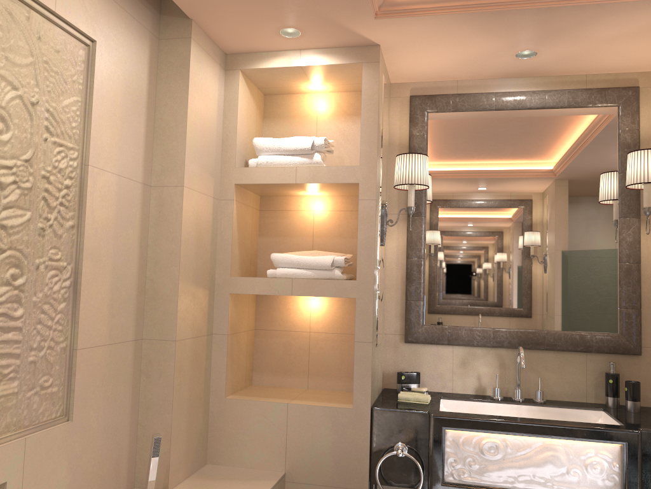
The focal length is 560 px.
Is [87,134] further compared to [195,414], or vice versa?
[195,414]

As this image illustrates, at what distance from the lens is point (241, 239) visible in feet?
9.20

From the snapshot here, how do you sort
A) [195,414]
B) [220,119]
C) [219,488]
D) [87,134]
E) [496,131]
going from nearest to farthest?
1. [87,134]
2. [219,488]
3. [195,414]
4. [220,119]
5. [496,131]

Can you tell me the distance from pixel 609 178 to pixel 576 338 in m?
0.81

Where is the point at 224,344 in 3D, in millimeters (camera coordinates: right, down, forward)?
(-474, 468, 2654)

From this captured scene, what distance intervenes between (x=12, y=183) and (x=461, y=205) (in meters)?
2.07

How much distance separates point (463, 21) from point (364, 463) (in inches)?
76.2

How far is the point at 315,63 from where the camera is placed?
2.66m

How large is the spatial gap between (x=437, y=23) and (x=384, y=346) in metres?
1.59

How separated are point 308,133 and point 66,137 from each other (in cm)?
140

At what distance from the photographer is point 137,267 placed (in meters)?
2.30

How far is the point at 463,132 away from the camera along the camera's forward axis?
9.73 feet

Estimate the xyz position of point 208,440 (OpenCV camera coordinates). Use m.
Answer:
(-0.55, 0.92, 2.64)

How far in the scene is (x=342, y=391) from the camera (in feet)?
9.49

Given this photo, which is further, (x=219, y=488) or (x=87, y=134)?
(x=219, y=488)

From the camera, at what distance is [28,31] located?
172 cm

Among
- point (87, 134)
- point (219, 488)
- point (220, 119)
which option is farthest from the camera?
point (220, 119)

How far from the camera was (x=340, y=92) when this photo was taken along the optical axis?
3.02 metres

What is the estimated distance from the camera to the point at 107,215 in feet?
6.84

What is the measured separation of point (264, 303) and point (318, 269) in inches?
20.5

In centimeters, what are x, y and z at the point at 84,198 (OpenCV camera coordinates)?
(-84, -16, 197)

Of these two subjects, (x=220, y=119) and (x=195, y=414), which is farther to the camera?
(x=220, y=119)

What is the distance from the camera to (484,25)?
2.38 meters
